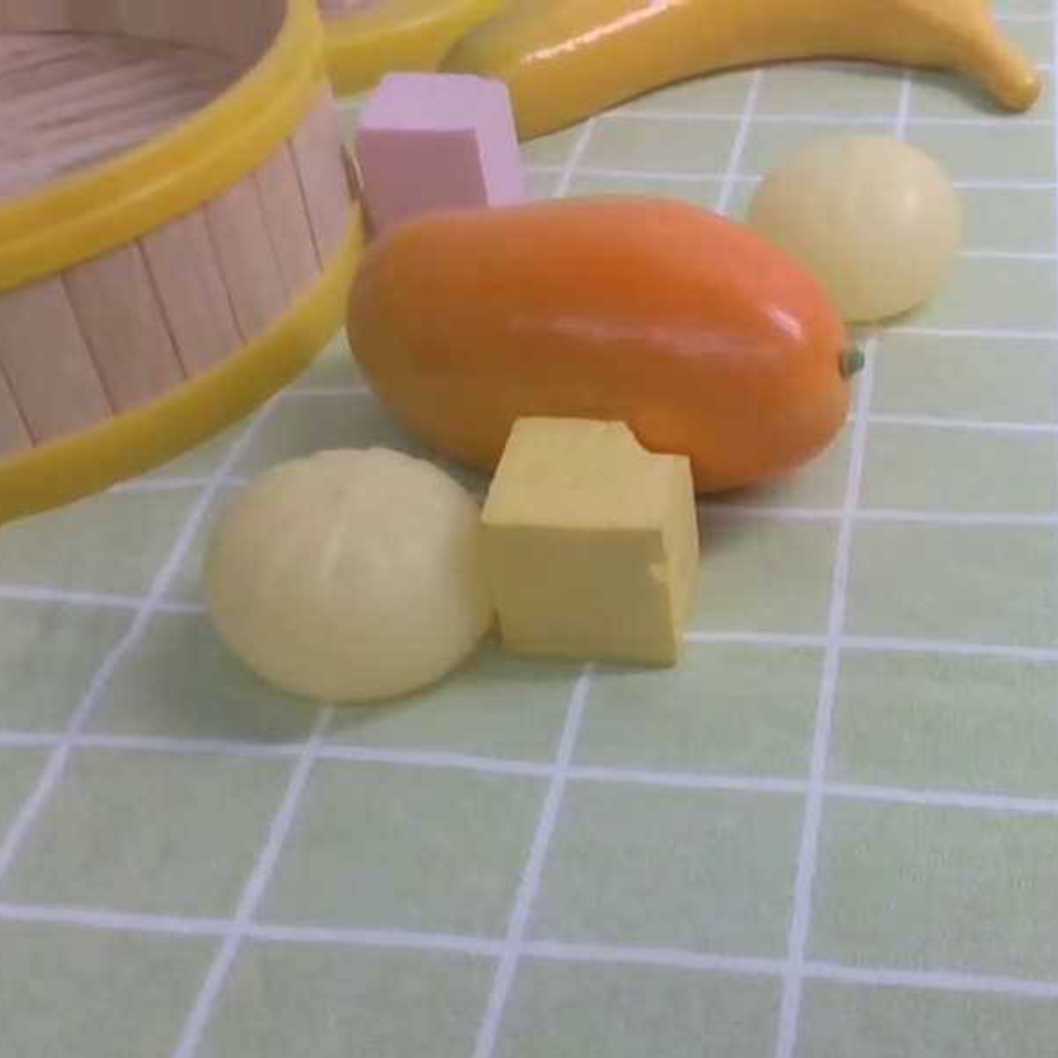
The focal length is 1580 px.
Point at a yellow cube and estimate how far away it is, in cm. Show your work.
Pixel: (593, 504)
Edges: (580, 658), (598, 423)
Span in pixels = √((598 - 580)² + (658 - 423)²) = 236 px
Real span ≈ 4.5 cm
Distance = focal length · real span / span in pixels = 1580 · 4.5 / 236 = 30.1 cm
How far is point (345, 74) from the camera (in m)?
0.454
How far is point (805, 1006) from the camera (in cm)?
24.9
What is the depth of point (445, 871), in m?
0.273
